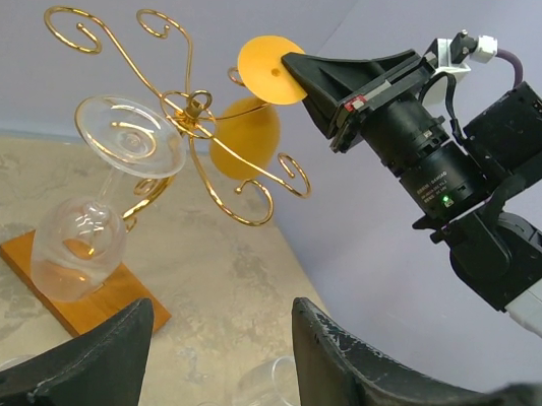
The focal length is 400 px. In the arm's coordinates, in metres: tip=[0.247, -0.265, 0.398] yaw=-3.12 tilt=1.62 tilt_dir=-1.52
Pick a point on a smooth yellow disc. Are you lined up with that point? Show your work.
Smooth yellow disc: at (264, 74)
Spot straight below the gripper: below the picture
Offset right in the picture ≈ 0.038 m
Offset up in the picture ≈ 0.278 m
Picture right, in the arm's axes = (cos(yaw), sin(yaw)) = (cos(-3.12), sin(-3.12)) = (-1.000, -0.022)
Picture up, in the arm's axes = (-sin(yaw), cos(yaw)) = (0.022, -1.000)
Move = offset right × picture right + offset up × picture up = 0.038 × (-1.000, -0.022) + 0.278 × (0.022, -1.000) = (-0.032, -0.279) m
Target = tip + move = (0.247, -0.265) + (-0.032, -0.279) = (0.215, -0.544) m
Distance to move = √((-0.032)² + (-0.279)²) = 0.281 m
Lined up (within 0.02 m)? 0.281 ≥ 0.02, so no
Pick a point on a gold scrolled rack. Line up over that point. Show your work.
Gold scrolled rack: at (188, 119)
Spot straight below the gripper: below the picture
Offset right in the picture ≈ -0.009 m
Offset up in the picture ≈ 0.227 m
Picture right, in the arm's axes = (cos(yaw), sin(yaw)) = (cos(-3.12), sin(-3.12)) = (-1.000, -0.022)
Picture up, in the arm's axes = (-sin(yaw), cos(yaw)) = (0.022, -1.000)
Move = offset right × picture right + offset up × picture up = -0.009 × (-1.000, -0.022) + 0.227 × (0.022, -1.000) = (0.014, -0.227) m
Target = tip + move = (0.247, -0.265) + (0.014, -0.227) = (0.261, -0.492) m
Distance to move = √(0.014² + (-0.227)²) = 0.227 m
Lined up before moving (within 0.02 m)? 0.227 ≥ 0.02, so no
